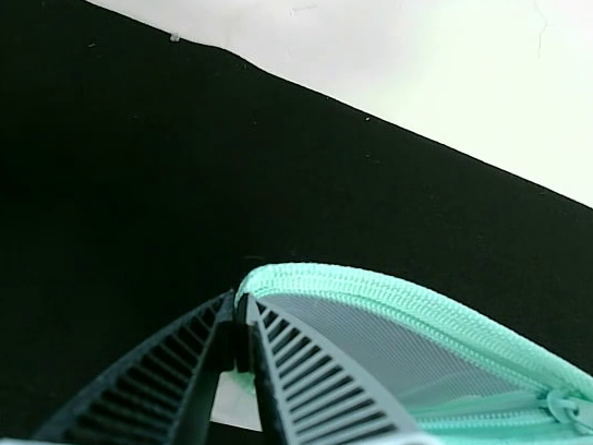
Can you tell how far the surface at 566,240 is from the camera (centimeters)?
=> Depth: 27.4 centimeters.
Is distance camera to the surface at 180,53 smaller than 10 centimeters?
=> No.
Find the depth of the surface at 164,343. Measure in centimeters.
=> It's 11.3 centimeters away.
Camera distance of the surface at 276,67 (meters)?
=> Roughly 0.266 meters.
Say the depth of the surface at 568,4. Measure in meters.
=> That's 0.306 meters.
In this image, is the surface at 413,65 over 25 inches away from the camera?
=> No.
